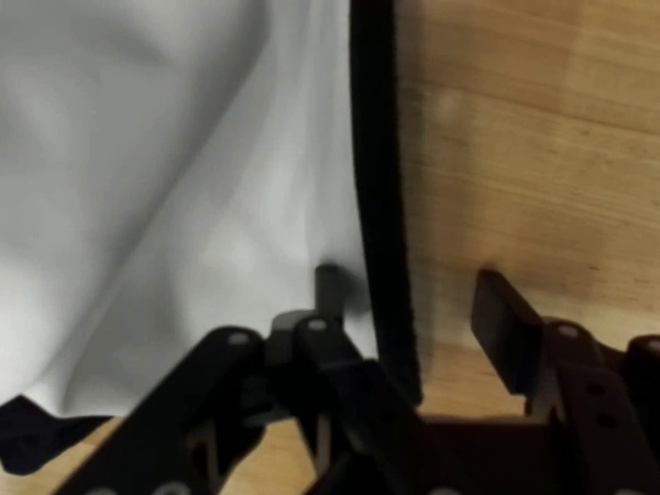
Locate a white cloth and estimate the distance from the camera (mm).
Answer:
(106,219), 142 mm

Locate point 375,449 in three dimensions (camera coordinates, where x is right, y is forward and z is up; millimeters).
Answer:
(7, 77, -31)

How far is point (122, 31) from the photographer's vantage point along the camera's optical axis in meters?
0.129

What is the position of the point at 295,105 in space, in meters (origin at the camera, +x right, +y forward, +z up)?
(-0.010, 0.142, 0.040)

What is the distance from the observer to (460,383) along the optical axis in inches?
7.05

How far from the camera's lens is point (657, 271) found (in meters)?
0.163

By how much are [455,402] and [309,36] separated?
0.432ft

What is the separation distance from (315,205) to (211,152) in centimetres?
3.4

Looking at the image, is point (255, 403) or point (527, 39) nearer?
point (255, 403)

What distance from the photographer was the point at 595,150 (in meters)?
0.149

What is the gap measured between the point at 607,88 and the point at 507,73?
0.028 metres

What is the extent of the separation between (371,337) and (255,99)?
0.080 m

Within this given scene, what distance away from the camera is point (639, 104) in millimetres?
144

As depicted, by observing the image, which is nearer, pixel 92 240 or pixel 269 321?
pixel 92 240

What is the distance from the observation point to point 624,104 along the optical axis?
144 millimetres

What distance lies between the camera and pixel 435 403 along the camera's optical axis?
0.182 meters

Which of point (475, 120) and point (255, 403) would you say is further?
point (475, 120)

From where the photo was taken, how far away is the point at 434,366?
177 millimetres
